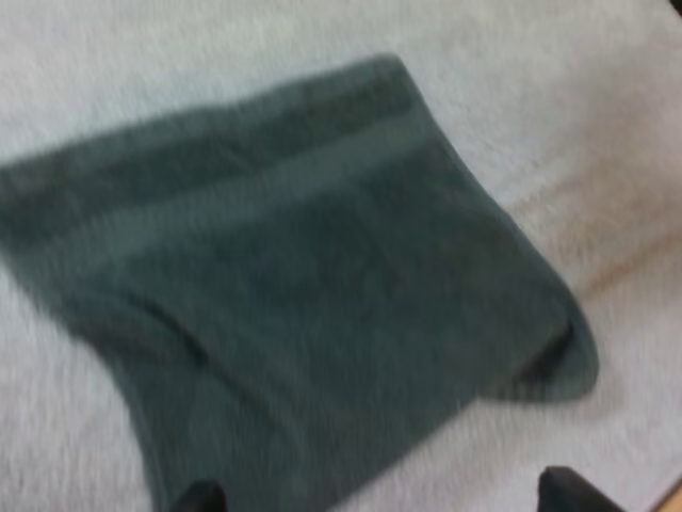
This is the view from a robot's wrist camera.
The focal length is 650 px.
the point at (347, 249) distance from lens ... 365mm
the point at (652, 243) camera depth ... 464mm
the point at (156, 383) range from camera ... 308mm
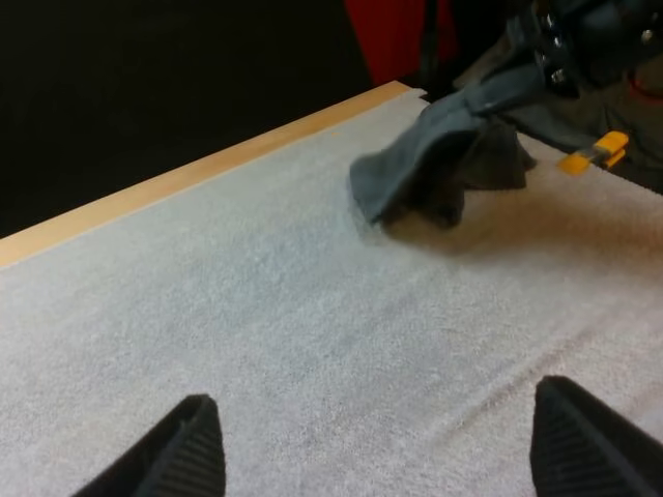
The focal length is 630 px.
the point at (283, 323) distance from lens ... 553mm
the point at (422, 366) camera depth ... 515mm
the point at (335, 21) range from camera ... 895mm
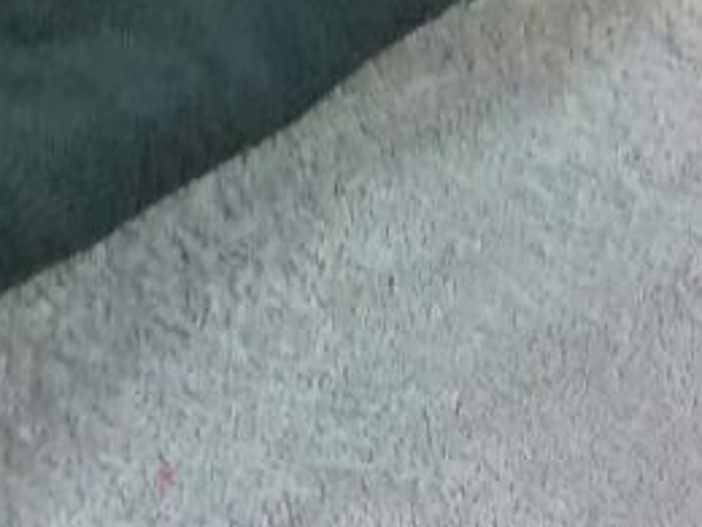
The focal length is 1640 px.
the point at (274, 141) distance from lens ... 342mm
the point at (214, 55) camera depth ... 341mm
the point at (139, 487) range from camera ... 308mm
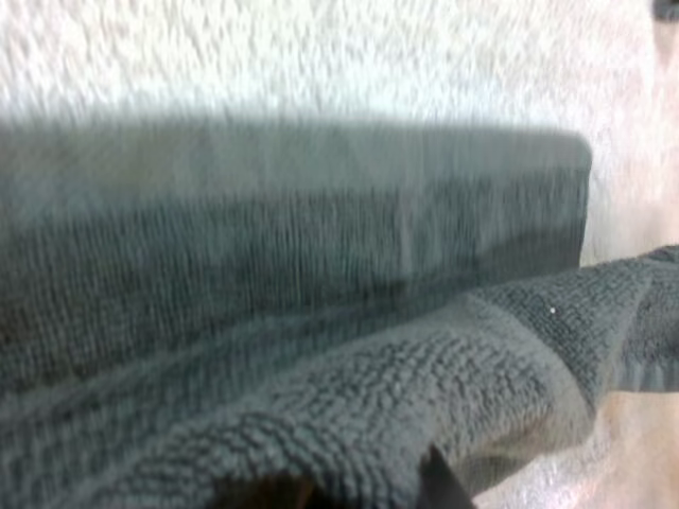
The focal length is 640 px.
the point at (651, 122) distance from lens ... 338mm
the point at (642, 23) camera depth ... 308mm
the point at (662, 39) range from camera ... 333mm
